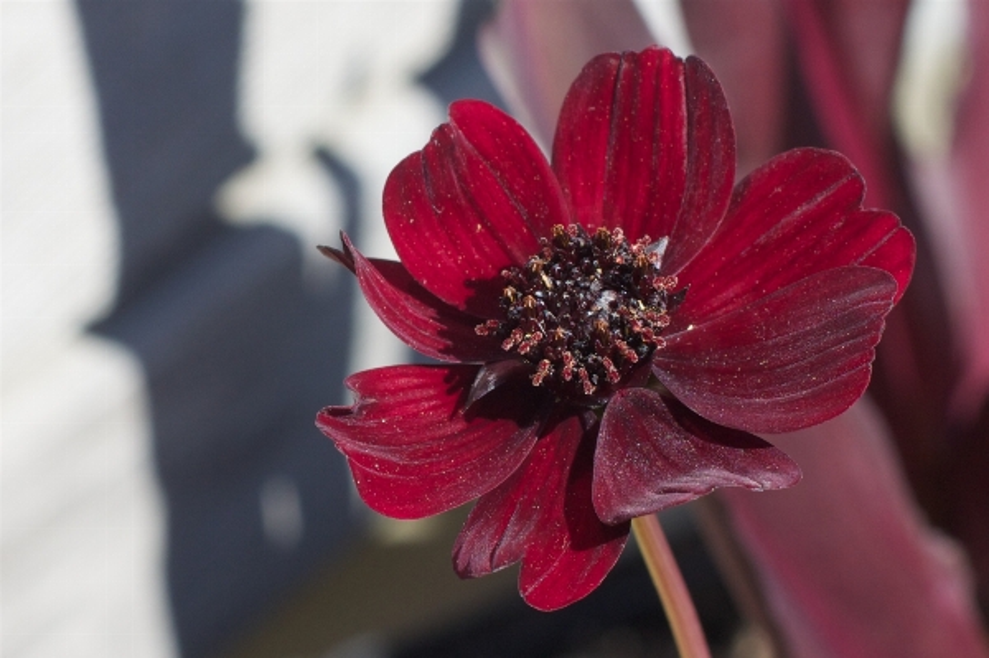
(1) The flower disc florets less wide than 3 cm? Answer yes or no.
Solution: yes
(2) Quick check: width of the flower head?
Solution: ~4.0 cm
